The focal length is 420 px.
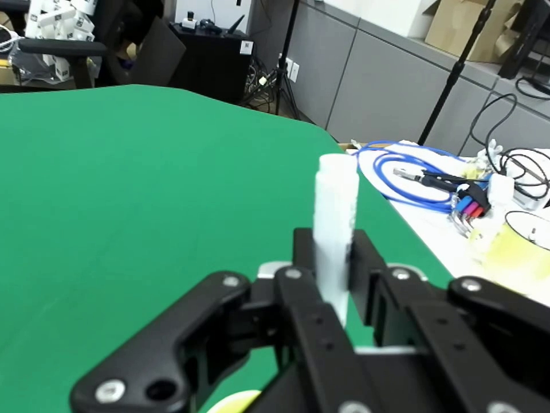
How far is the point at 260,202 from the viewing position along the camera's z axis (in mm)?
624

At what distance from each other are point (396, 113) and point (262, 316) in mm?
2194

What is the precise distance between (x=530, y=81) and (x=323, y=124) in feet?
4.026

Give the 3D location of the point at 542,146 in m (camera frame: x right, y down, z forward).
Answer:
(0.955, -0.214, 1.557)

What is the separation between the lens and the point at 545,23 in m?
1.637

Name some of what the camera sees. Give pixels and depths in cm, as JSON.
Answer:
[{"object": "marker", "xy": [335, 207], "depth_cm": 15.2}]

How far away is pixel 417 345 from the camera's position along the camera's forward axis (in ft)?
0.326

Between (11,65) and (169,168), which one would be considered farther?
(11,65)

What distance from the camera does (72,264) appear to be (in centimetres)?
43.5

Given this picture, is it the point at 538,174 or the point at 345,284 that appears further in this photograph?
the point at 538,174

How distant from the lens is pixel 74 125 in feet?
2.252

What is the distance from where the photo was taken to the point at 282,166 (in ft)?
2.422

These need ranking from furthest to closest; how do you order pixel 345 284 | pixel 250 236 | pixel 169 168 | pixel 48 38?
pixel 48 38 > pixel 169 168 > pixel 250 236 > pixel 345 284

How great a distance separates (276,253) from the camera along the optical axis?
1.749 feet

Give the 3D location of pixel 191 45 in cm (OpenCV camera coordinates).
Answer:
(-48.6, -93.8, 242.8)

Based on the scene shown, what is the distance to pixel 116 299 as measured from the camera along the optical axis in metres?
0.412

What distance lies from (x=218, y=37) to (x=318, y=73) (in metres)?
0.662

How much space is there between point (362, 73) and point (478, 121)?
781 mm
